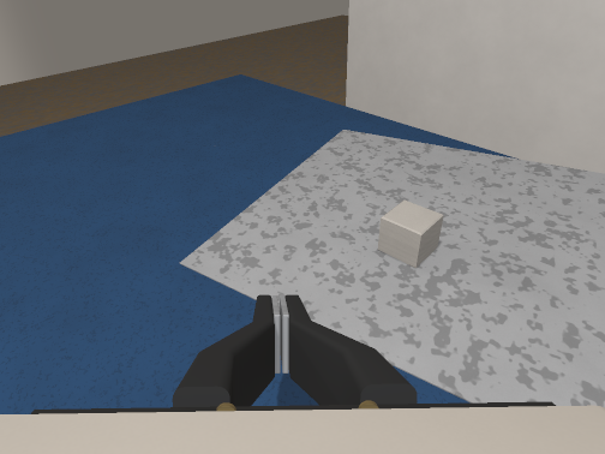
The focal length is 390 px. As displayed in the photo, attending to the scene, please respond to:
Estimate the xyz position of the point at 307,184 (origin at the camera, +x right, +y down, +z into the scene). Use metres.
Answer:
(0.003, -0.043, 0.389)

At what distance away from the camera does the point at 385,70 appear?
0.866 metres

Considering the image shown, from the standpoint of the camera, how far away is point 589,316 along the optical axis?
25.7 cm

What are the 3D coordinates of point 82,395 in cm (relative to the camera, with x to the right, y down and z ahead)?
(-12.2, 9.2, 21.1)

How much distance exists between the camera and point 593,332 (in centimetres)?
24.8

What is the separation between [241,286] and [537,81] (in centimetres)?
63.4

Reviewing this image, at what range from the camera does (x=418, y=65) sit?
0.804 meters

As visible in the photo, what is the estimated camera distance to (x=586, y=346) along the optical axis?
0.787 feet

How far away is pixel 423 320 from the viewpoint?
25.4 centimetres

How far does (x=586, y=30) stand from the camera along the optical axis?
1.933 feet

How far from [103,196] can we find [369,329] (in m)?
0.293

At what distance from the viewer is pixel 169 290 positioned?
0.904ft

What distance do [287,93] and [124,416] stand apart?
0.608 meters
